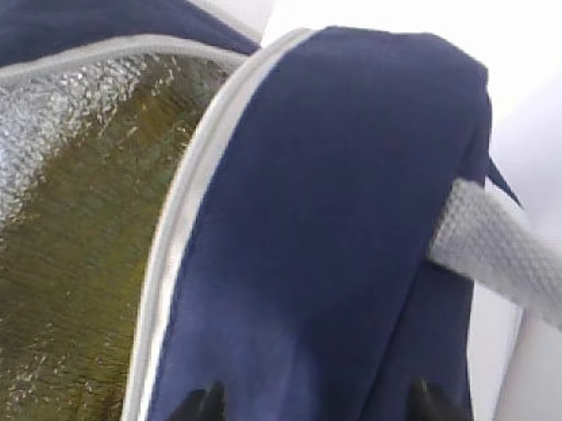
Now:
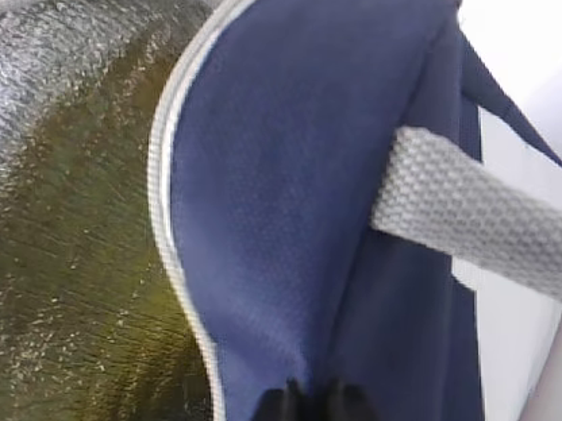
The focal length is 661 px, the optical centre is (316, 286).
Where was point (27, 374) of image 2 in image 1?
[22, 396]
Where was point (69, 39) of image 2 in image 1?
[83, 85]
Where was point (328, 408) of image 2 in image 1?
on the gripper
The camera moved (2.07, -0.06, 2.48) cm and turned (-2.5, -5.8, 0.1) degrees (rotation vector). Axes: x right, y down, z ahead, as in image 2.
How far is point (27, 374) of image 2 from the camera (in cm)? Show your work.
Same point in image 1: (22, 396)
Lens distortion: small
Corrected for the turn = (22, 396) rotated by (2.5, 5.8, -0.1) degrees = (101, 363)
Disparity in x = 101 - 27 = 74 px
Pixels from centre = 101 - 316 = -215 px
Depth = (focal length * move right - pixels from centre * move ahead) / disparity = (661 * 2.07 - (-215) * 2.48) / 74 = (1368.27 - (-533.2)) / 74 = 1901.47 / 74 = 25.7 cm
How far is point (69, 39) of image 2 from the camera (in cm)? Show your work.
Same point in image 1: (83, 85)
Lens distortion: small
Corrected for the turn = (83, 85) rotated by (2.5, 5.8, -0.1) degrees = (153, 60)
Disparity in x = 153 - 69 = 84 px
Pixels from centre = 153 - 316 = -163 px
Depth = (focal length * move right - pixels from centre * move ahead) / disparity = (661 * 2.07 - (-163) * 2.48) / 84 = (1368.27 - (-404.24)) / 84 = 1772.51 / 84 = 21.1 cm
